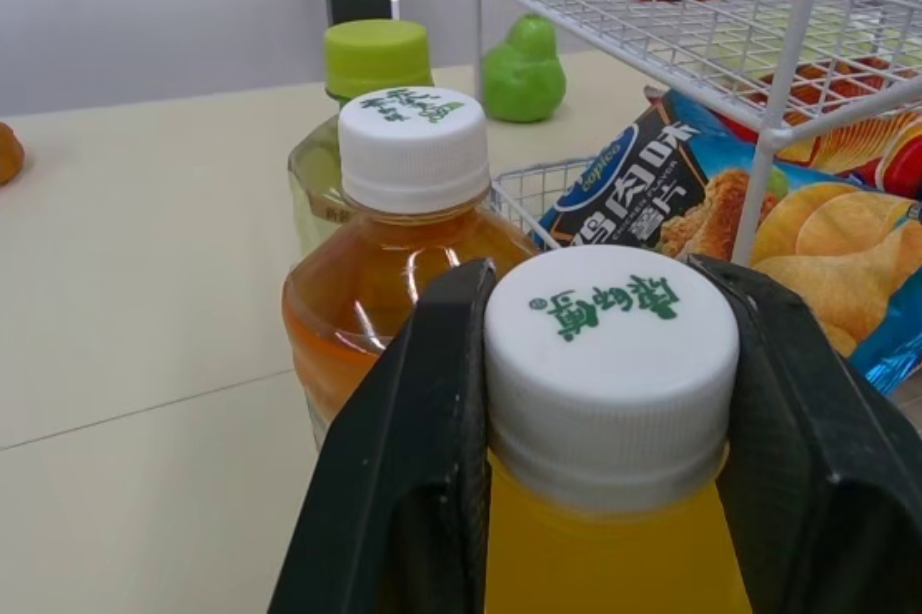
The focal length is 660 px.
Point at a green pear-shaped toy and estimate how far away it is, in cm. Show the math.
Location: (523, 74)
Endpoints: (483, 69), (561, 69)
Size in pixels = 561 - 483 = 78 px
Physical size ≈ 6.3 cm
Depth = focal length × physical size / size in pixels = 660 × 6.3 / 78 = 53.3 cm
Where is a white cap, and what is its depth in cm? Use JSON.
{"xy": [611, 343], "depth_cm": 7.4}
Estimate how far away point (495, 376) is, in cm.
7.5
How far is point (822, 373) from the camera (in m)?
0.067
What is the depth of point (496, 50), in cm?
52.5
